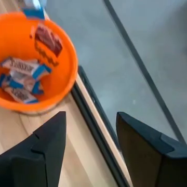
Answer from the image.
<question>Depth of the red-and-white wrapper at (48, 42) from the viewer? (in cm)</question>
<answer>33.5 cm</answer>
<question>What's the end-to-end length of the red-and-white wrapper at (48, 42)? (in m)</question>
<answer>0.058 m</answer>
